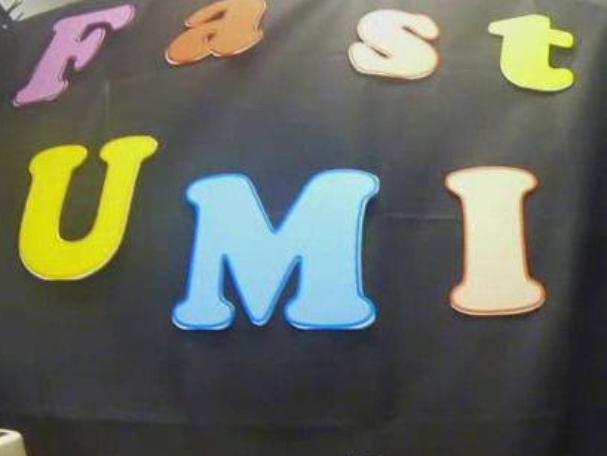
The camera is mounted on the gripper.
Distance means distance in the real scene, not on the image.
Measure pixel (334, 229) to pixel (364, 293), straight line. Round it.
~5 inches
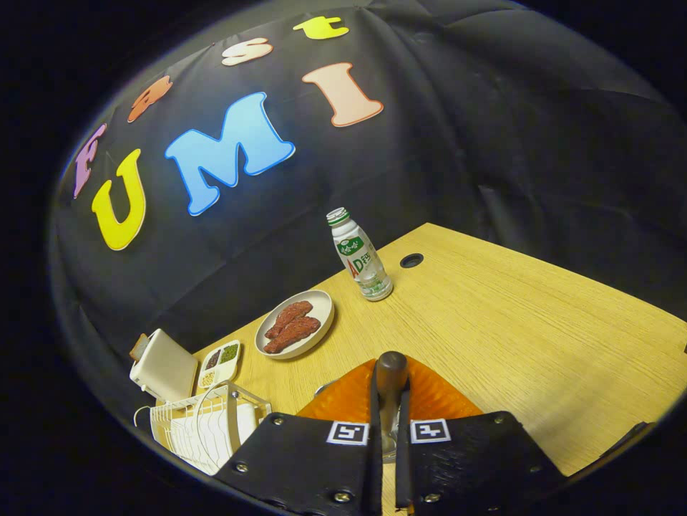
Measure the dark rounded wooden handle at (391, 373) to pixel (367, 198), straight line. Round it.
~24 inches
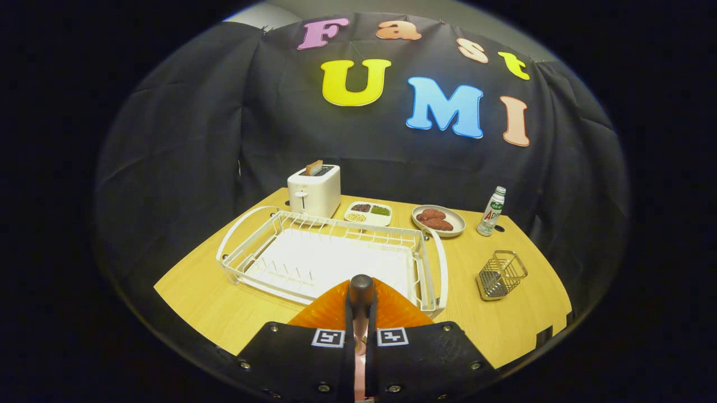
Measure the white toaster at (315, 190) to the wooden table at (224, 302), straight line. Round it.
~15 inches
